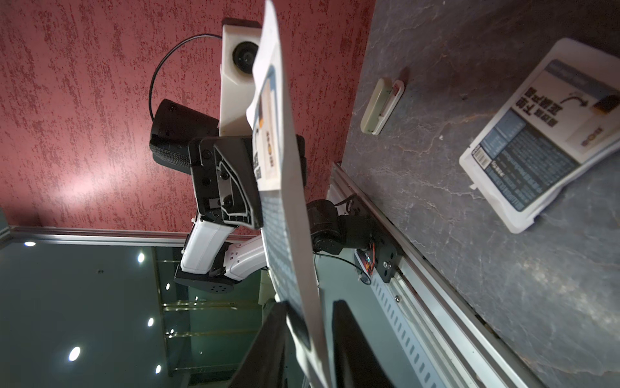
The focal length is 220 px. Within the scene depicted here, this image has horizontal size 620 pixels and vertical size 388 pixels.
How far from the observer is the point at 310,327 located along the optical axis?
2.83 inches

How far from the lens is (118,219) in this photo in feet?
2.214

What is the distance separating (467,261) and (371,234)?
18.7cm

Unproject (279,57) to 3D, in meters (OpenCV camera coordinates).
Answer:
(-0.008, -0.038, 0.067)

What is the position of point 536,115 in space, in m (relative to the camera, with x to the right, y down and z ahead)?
(0.199, -0.060, 0.187)

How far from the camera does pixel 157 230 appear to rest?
70.9cm

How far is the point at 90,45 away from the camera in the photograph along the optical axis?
0.507 meters

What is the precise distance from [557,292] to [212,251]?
0.421 metres

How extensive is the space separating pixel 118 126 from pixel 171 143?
1.669 ft

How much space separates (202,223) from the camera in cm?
32.2

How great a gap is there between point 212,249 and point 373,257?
293 mm

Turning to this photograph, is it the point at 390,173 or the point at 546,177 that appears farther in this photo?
the point at 390,173

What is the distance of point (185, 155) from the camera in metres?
0.243

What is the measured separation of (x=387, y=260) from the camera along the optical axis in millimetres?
374

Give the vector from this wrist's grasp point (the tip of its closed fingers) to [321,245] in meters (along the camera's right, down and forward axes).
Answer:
(0.026, 0.041, 0.288)

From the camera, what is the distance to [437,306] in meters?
0.282

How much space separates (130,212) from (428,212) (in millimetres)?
805

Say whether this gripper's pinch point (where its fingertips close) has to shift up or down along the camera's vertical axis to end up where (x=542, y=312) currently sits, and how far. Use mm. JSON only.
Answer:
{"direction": "down", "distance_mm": 45}

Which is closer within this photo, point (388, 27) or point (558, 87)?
point (558, 87)

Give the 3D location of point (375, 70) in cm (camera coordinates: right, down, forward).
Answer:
(15.7, -25.1, 48.9)

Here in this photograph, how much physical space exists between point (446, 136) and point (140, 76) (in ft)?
2.245

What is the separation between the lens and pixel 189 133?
0.757ft

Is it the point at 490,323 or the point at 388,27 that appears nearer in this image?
the point at 490,323

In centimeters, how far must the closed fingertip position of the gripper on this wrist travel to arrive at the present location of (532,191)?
21.6

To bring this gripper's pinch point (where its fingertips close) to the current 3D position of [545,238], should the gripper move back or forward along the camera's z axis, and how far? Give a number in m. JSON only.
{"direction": "forward", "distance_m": 0.088}

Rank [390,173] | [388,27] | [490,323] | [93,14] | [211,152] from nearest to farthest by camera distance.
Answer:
1. [211,152]
2. [490,323]
3. [390,173]
4. [388,27]
5. [93,14]

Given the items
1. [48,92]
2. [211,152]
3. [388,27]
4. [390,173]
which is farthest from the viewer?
[48,92]
